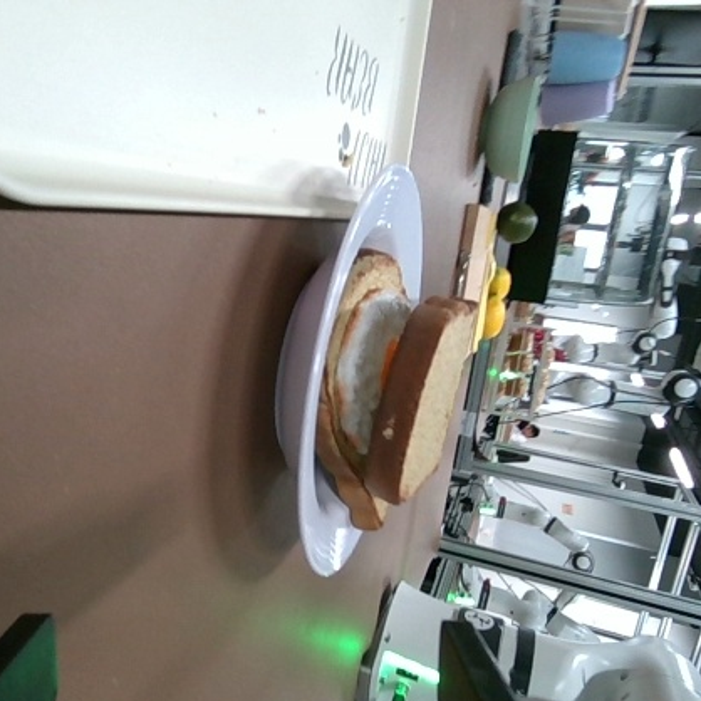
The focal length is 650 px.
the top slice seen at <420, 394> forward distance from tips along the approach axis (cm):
15.3
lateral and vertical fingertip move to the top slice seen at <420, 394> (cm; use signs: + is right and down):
7.2, -5.6
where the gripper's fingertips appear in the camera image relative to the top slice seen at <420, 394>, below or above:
below
